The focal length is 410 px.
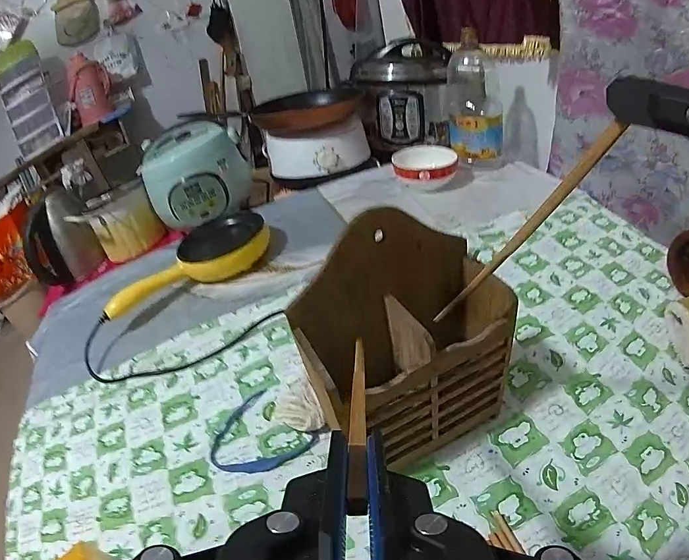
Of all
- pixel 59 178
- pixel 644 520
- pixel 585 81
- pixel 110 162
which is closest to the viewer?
pixel 644 520

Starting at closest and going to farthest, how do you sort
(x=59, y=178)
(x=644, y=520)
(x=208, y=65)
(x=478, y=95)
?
1. (x=644, y=520)
2. (x=478, y=95)
3. (x=59, y=178)
4. (x=208, y=65)

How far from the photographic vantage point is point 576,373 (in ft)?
1.138

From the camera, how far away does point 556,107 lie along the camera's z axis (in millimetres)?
661

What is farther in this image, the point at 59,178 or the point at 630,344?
the point at 59,178

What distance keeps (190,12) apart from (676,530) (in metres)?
2.519

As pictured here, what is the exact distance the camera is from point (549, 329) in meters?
0.396

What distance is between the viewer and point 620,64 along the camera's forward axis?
489mm

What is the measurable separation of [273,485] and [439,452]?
0.146 m

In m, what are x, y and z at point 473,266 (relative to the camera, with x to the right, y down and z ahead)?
(0.096, -0.012, 0.291)

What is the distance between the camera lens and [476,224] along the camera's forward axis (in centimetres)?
59.7

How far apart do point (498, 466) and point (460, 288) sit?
150 millimetres

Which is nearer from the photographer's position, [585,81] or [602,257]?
[602,257]

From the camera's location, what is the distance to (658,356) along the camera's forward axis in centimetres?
33.5

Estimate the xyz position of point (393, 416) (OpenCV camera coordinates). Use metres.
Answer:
(0.034, 0.092, 0.264)

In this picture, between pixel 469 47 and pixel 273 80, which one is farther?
pixel 273 80

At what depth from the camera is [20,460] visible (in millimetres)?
363

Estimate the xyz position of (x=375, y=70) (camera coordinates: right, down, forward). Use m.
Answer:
(0.067, -0.487, 0.843)

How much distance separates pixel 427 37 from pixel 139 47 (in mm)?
1646

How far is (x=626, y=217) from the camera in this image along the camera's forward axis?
640mm

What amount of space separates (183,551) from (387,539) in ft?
0.995

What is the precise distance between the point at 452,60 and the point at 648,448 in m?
0.712

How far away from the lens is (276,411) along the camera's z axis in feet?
1.175
